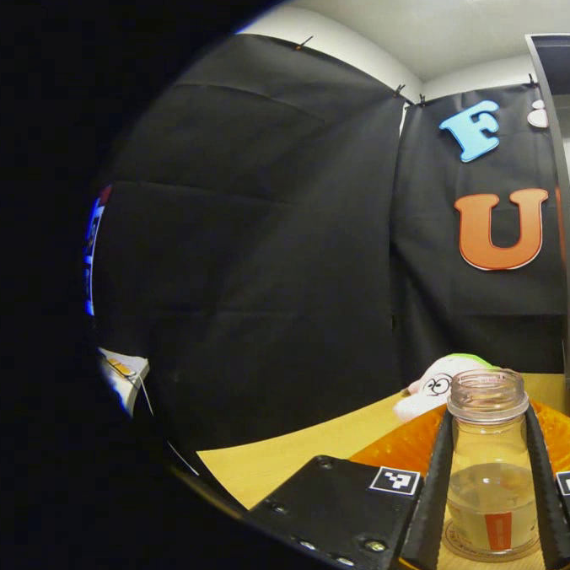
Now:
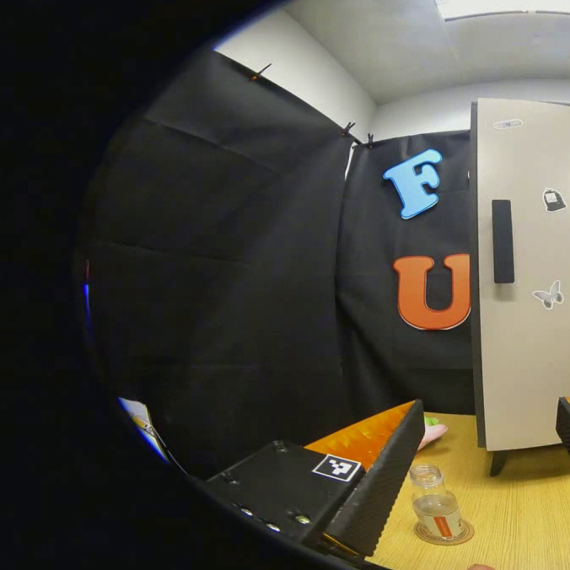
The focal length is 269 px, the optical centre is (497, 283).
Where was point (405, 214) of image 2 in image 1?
[465, 157]
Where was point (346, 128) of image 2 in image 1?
[397, 90]
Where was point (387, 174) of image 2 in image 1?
[443, 124]
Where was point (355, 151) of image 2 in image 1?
[408, 110]
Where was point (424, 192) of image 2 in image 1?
[484, 137]
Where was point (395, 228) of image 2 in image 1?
[454, 172]
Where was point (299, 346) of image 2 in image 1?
[344, 291]
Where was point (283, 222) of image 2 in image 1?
[334, 164]
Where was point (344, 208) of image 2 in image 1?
[399, 157]
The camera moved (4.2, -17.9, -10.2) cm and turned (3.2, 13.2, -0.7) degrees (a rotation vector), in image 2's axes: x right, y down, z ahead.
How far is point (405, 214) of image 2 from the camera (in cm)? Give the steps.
In image 1: (465, 157)
Lens distortion: too large to triangulate
Depth ≈ 98.1 cm
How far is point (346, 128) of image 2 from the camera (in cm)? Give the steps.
In image 1: (397, 90)
Lens distortion: too large to triangulate
Depth ≈ 87.4 cm
